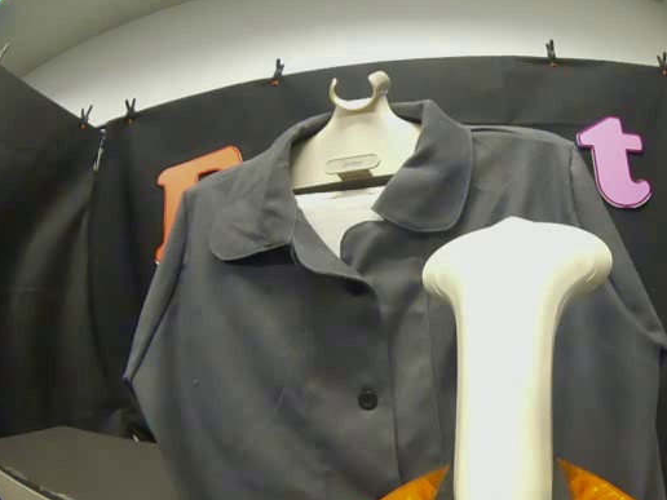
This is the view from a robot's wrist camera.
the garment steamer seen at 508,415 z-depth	4.3 in
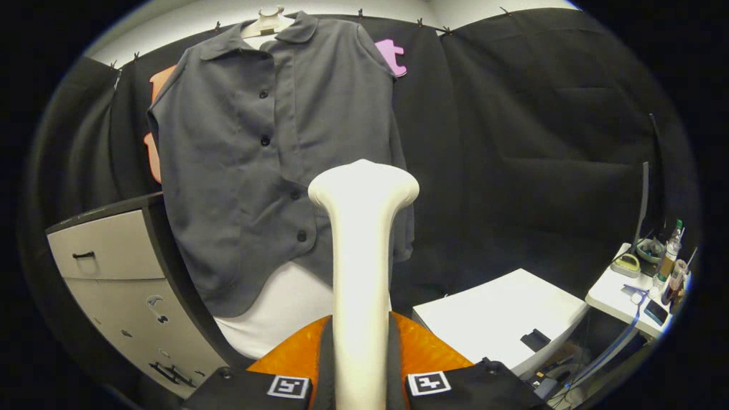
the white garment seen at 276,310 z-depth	16.1 in
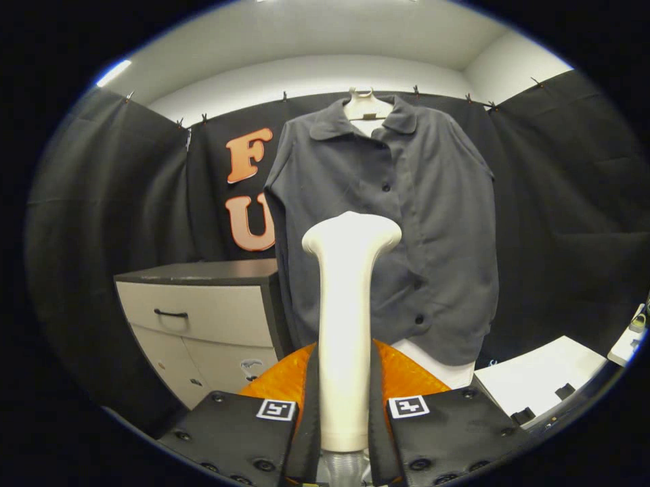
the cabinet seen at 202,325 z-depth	17.7 in
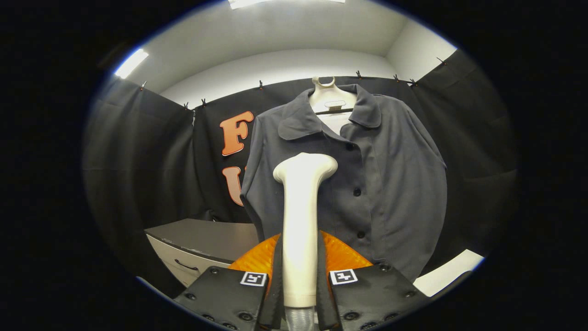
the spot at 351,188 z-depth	11.2 in
